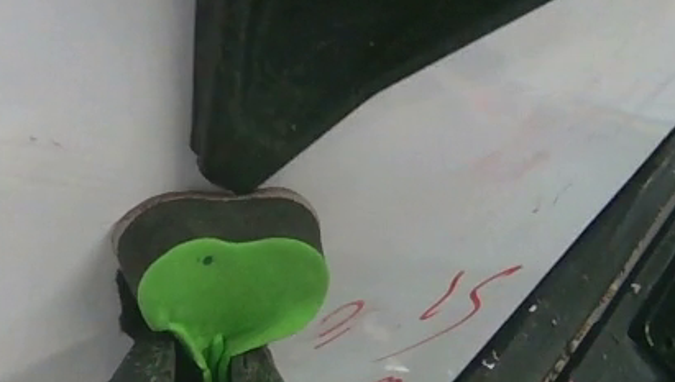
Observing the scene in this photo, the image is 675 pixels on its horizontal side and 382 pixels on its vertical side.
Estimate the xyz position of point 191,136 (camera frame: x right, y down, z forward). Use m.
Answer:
(-0.024, -0.009, 0.116)

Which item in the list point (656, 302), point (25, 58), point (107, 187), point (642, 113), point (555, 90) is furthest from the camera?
point (656, 302)

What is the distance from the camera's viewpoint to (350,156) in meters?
0.146

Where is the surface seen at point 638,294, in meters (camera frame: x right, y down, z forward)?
(0.147, 0.053, 0.380)

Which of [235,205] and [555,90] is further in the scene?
[555,90]

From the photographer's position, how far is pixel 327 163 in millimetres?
144

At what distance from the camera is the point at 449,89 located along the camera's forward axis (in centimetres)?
14.9

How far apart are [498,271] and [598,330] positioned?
0.168 metres

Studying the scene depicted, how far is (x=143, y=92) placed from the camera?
0.107m

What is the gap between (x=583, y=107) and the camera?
0.177 meters

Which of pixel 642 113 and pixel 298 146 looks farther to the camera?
pixel 642 113

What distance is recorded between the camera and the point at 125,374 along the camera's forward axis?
4.19 inches

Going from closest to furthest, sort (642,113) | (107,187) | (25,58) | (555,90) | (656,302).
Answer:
(25,58)
(107,187)
(555,90)
(642,113)
(656,302)

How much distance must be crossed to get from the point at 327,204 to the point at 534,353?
8.35 inches

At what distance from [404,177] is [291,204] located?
44 millimetres

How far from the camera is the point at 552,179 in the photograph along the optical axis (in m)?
0.193

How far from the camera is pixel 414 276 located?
193 millimetres

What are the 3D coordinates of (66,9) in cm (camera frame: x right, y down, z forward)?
(-3.6, -2.5, 9.3)

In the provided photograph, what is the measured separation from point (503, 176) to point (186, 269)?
9.4cm

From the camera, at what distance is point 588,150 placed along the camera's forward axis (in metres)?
0.191

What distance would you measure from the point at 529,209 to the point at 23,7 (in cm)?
14.3

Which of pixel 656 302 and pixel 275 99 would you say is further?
pixel 656 302

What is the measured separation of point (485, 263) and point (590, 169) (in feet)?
0.118
